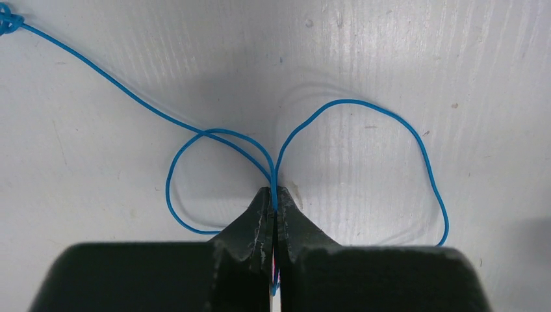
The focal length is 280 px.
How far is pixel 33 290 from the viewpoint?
7.56 inches

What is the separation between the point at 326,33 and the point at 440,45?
0.154ft

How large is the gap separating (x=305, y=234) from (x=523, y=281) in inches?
7.20

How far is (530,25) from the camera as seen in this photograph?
0.11m

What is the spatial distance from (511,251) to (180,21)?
0.21m

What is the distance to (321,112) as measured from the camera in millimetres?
128

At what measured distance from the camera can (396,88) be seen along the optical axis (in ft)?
0.40

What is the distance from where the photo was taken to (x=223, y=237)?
8.2cm

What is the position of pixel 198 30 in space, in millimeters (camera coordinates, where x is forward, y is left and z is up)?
(113, 33, 52)

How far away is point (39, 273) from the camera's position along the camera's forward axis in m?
0.18

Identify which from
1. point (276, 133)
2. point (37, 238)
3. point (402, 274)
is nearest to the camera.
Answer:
point (402, 274)

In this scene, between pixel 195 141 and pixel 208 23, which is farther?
pixel 195 141

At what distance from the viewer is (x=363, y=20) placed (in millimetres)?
110

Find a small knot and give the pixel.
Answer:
(8, 23)

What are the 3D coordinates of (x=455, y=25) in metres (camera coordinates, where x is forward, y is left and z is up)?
(0.110, -0.069, 0.053)

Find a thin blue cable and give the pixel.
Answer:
(365, 104)

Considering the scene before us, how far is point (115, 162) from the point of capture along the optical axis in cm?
14.2
